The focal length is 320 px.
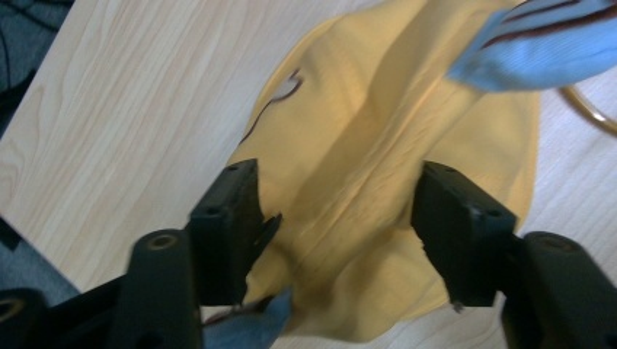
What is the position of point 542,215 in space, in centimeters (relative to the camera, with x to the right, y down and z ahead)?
(14.3, 2.5, 19.2)

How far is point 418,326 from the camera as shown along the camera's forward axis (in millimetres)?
213

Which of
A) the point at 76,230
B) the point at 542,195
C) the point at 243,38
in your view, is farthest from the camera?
the point at 76,230

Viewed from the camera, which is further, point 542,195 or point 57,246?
point 57,246

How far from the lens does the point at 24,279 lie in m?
1.064

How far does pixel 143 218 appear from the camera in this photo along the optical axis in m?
0.249

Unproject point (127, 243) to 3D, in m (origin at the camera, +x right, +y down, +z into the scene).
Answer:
(-0.147, 0.056, 0.254)

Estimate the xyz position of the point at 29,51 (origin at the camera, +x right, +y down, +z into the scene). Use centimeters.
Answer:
(-88.2, -39.0, 99.4)

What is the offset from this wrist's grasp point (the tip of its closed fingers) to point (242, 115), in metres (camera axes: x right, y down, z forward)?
(-0.057, -0.050, 0.112)

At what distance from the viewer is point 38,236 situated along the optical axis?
10.70 inches

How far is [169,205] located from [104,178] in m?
0.063

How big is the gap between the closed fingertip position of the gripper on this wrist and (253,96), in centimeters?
13.5

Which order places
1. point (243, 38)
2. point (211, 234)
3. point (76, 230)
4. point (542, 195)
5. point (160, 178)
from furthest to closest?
point (76, 230), point (160, 178), point (243, 38), point (542, 195), point (211, 234)

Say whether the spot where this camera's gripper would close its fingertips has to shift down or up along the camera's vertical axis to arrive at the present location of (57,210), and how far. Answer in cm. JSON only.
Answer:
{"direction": "down", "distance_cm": 2.3}

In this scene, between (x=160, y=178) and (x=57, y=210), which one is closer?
(x=160, y=178)

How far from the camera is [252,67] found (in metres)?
0.221

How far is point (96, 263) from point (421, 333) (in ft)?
0.853

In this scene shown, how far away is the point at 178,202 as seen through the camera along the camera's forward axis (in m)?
0.242

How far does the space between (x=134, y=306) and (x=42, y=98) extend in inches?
11.61

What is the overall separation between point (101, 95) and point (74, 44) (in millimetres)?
46

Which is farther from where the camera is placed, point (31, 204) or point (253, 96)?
point (31, 204)

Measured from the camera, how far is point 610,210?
7.27 inches

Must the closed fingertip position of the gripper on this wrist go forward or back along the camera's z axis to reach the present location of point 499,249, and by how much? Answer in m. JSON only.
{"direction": "back", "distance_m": 0.042}

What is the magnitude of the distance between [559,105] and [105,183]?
1.062ft

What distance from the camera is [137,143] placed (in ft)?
0.803

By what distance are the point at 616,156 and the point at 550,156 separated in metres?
0.033

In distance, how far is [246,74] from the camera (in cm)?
22.3
